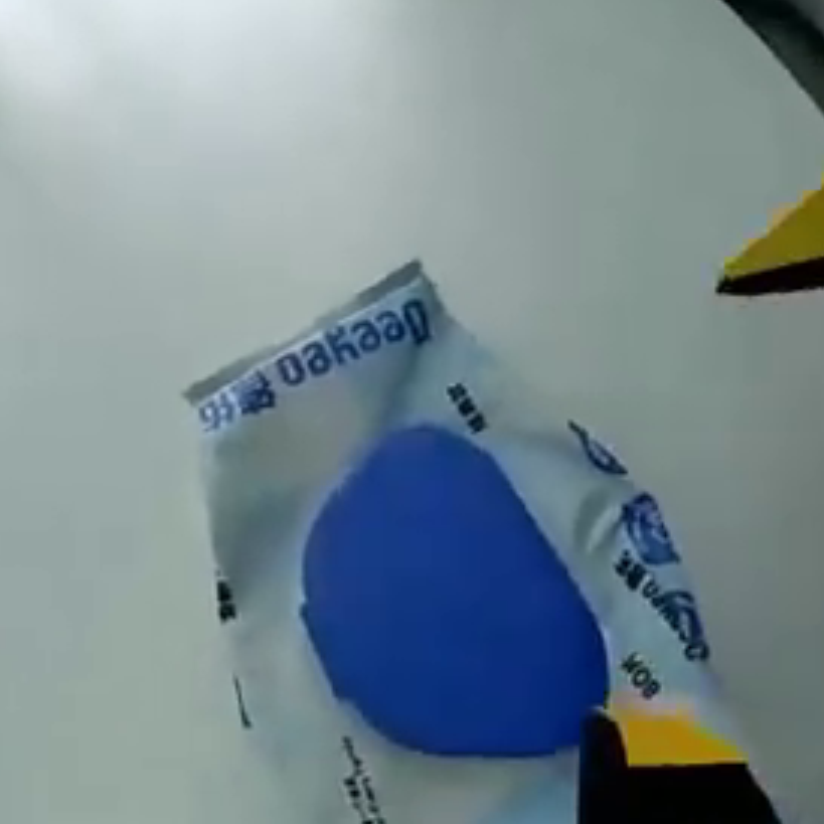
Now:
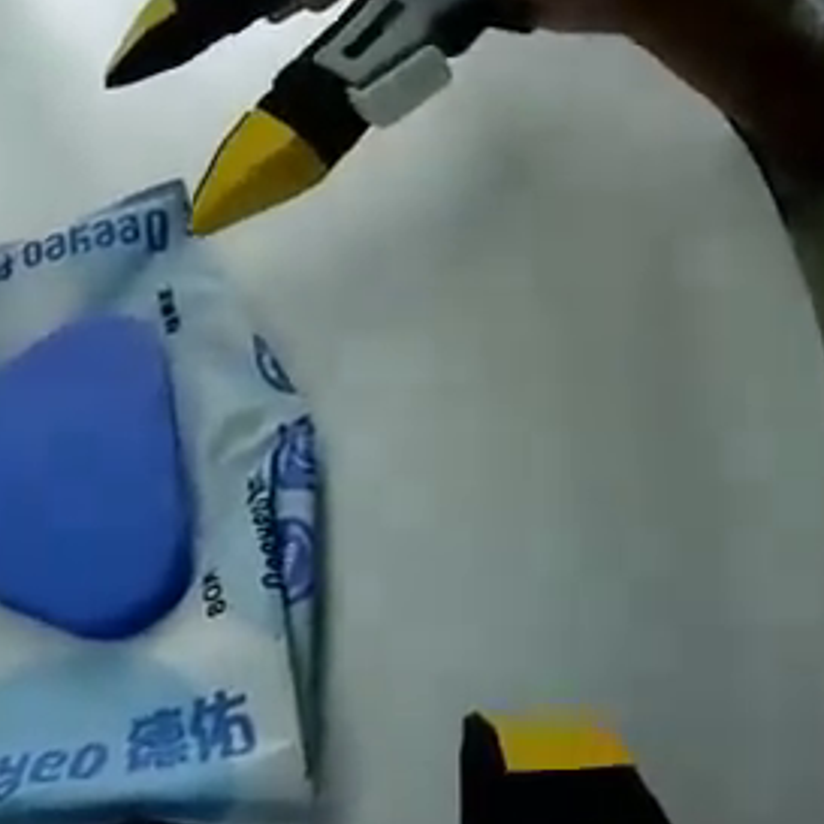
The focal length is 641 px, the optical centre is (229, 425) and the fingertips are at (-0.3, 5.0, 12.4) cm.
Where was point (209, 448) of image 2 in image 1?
[573, 542]
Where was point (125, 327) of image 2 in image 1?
[433, 435]
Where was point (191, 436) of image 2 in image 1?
[552, 534]
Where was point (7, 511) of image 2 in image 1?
[407, 662]
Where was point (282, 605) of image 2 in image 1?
[703, 671]
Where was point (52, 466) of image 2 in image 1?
[432, 601]
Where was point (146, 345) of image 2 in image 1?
[467, 450]
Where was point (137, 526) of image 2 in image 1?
[545, 637]
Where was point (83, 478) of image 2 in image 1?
[478, 609]
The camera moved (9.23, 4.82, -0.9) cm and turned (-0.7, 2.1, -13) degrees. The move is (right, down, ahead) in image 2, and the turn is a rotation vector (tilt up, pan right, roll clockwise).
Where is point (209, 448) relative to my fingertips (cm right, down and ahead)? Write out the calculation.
Same point in image 1: (573, 542)
Lens distortion: too large to triangulate
Depth ≈ 18.3 cm
Right of the camera = (x - centre x) × depth / focal length = (209 - 229) × 18.3 / 641 = -0.6 cm
Down from the camera = (y - centre y) × depth / focal length = (448 - 425) × 18.3 / 641 = 0.7 cm
Offset = (right, down, depth) - fingertips = (-0.6, 0.7, 18.3) - (-0.3, 5.0, 12.4) = (-0.3, -4.3, 5.9) cm
Would closing now pinch that exact spot? no
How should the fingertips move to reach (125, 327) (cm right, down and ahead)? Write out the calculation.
Same point in image 1: (433, 435)
Lens distortion: small
With the camera's turn undone = (433, 435) rotated by (0.7, -2.1, 13) degrees = (401, 470)
Parallax in x = 401 - 125 = 276 px
Pixels from centre = 401 - 229 = 172 px
Depth = (focal length × move right - pixels from centre × move ahead) / parallax = (641 × 9.23 - 172 × (-0.9)) / 276 = (5916.43 - (-154.8)) / 276 = 6071.23 / 276 = 22.0 cm
Right of the camera = (x - centre x) × depth / focal length = (125 - 229) × 22.0 / 641 = -3.6 cm
Down from the camera = (y - centre y) × depth / focal length = (327 - 425) × 22.0 / 641 = -3.4 cm
Offset = (right, down, depth) - fingertips = (-3.6, -3.4, 22.0) - (-0.3, 5.0, 12.4) = (-3.3, -8.4, 9.6) cm
Would closing now pinch that exact spot? no
